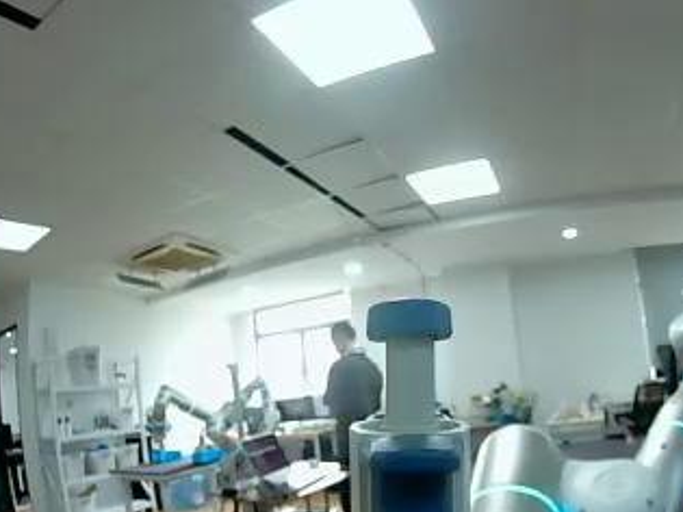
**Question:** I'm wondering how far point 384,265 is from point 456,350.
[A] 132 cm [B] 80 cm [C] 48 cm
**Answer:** [A]

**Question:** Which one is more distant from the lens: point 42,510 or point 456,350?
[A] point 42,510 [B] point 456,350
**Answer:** [B]

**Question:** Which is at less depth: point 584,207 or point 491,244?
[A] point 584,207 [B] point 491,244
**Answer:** [A]

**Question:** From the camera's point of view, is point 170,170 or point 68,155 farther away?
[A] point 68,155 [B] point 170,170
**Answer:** [B]

